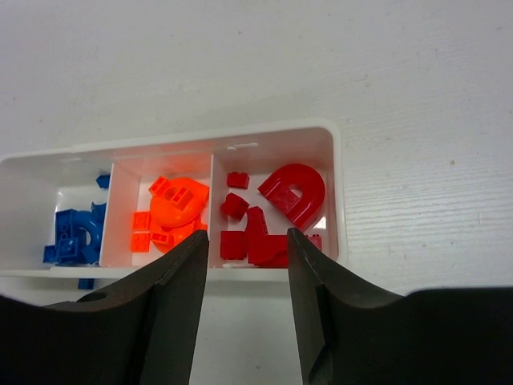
Q: fingers to the red lego at pixel <237, 180> how far
Round it.
A: around 11cm
